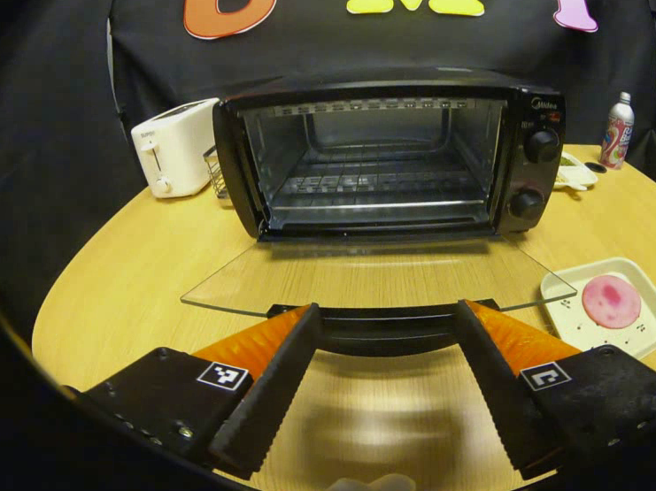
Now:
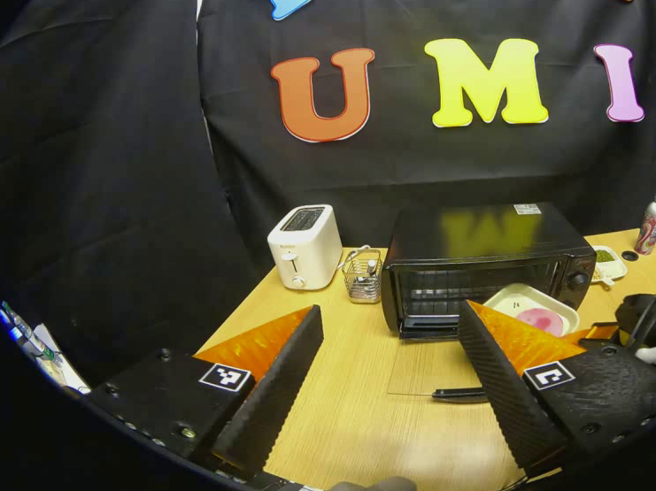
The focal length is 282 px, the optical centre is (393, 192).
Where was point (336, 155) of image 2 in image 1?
[236, 50]
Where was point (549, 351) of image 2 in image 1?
on the gripper
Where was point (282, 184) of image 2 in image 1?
[175, 87]
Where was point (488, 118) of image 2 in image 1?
[412, 5]
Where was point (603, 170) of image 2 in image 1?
[551, 78]
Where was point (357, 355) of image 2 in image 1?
[208, 274]
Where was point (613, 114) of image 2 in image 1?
[561, 19]
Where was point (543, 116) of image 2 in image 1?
[477, 9]
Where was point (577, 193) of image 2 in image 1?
hidden
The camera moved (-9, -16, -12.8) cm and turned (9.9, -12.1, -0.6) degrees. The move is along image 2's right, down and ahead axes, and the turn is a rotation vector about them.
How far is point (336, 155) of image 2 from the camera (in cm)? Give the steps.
Same point in image 1: (236, 50)
Lens distortion: too large to triangulate
Depth by eye ~ 75.0 cm
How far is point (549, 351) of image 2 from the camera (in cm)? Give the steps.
Same point in image 1: it moves with the camera, so can't triangulate
Depth by eye ~ 8.0 cm
